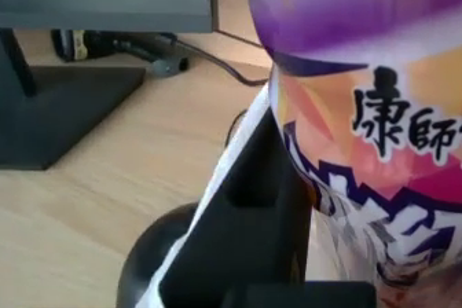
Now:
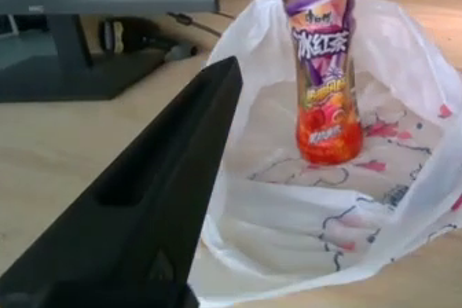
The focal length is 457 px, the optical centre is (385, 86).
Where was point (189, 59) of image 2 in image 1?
[178, 77]
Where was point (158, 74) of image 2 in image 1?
[132, 111]
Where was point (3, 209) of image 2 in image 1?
out of view
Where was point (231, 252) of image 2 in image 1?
out of view
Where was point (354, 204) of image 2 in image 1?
out of view
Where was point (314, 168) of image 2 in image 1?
out of view
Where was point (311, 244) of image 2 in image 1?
out of view
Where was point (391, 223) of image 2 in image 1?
out of view
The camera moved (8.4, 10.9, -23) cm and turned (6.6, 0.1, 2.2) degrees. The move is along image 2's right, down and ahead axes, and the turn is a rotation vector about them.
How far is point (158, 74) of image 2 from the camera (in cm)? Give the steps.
In image 1: (132, 111)
Lens distortion: small
With the camera's turn undone = (132, 111) rotated by (-6.6, -0.1, -2.2) degrees = (130, 174)
Shift in y = 174 - 74 = 100 px
Pixels from centre = 174 - 86 = 88 px
Depth = (focal length × move down - pixels from centre × move ahead) / shift = (457 × 10.9 - 88 × (-23)) / 100 = (4981.3 - (-2024)) / 100 = 7005.3 / 100 = 70.1 cm
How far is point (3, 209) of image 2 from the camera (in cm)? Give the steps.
In image 1: out of view, so can't triangulate
Depth ≈ 38.9 cm
